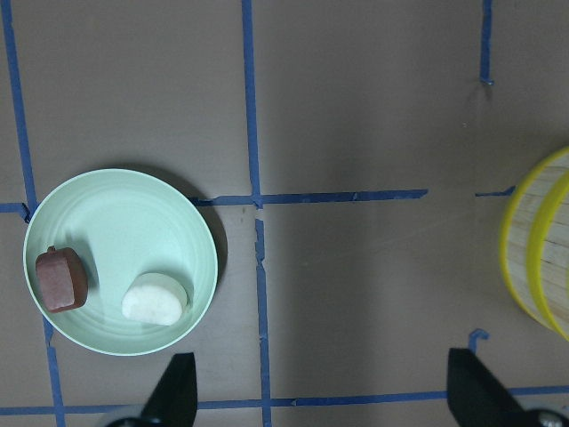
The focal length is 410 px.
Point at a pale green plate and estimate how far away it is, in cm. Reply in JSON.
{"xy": [129, 226], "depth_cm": 44.4}
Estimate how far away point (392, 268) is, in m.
0.46
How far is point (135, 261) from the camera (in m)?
0.45
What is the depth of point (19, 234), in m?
0.45
